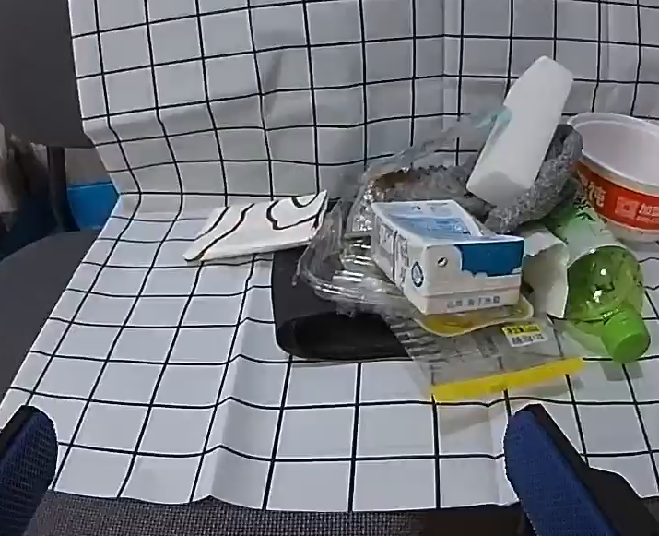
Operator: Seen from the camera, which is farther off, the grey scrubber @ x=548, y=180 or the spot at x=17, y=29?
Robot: spot at x=17, y=29
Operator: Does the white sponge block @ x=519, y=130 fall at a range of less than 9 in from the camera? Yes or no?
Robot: no
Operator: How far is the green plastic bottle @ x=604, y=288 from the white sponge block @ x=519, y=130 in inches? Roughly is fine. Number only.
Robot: 5
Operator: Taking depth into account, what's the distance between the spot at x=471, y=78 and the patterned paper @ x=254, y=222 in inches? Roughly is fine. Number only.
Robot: 9
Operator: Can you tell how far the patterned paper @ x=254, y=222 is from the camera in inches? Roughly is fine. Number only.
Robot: 19
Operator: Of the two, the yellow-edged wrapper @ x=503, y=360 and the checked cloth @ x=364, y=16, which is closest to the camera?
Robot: yellow-edged wrapper
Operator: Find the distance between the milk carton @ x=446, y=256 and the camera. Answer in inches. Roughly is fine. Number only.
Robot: 12
